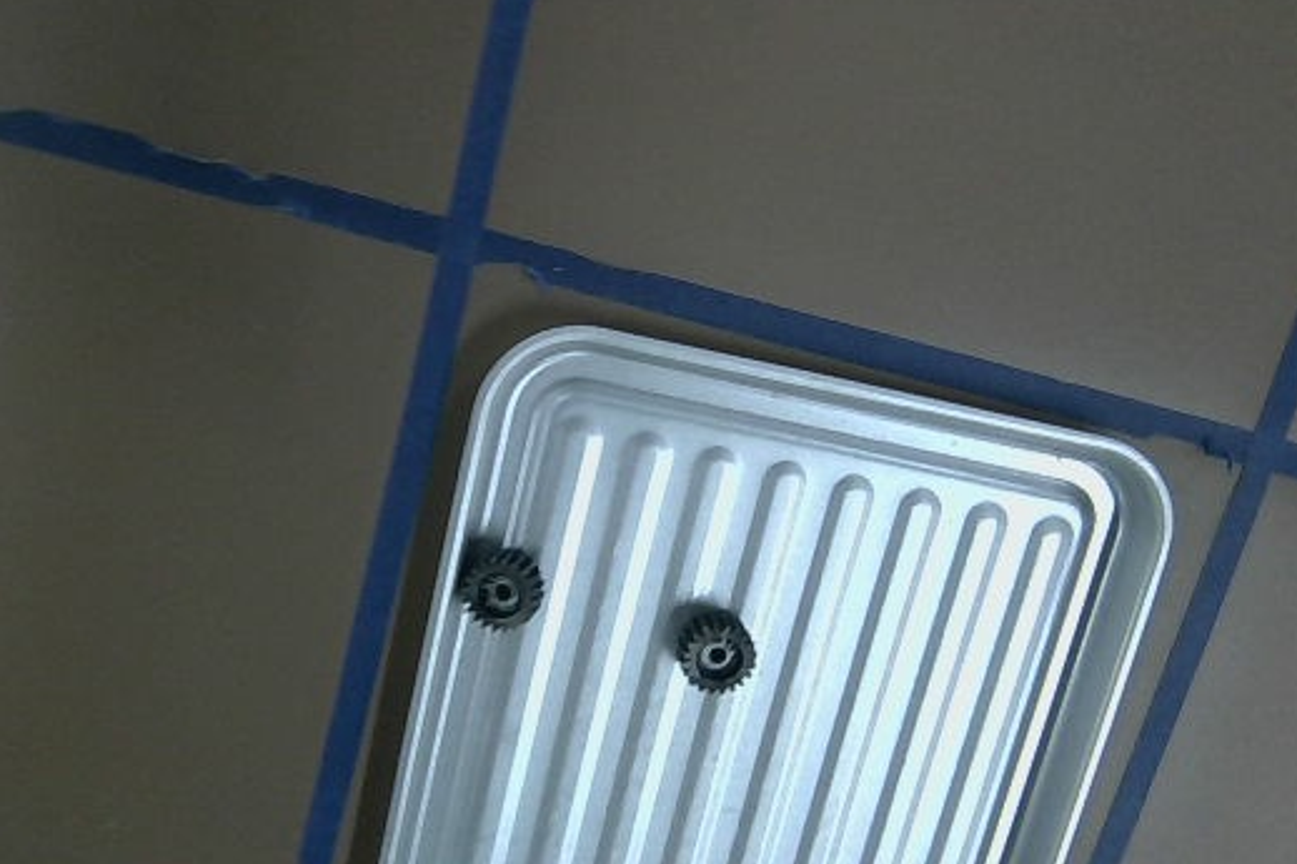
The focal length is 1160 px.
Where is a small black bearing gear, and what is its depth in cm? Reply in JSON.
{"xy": [712, 642], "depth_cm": 32.6}
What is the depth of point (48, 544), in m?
0.319
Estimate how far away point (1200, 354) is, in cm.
32.7
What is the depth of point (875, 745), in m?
0.346
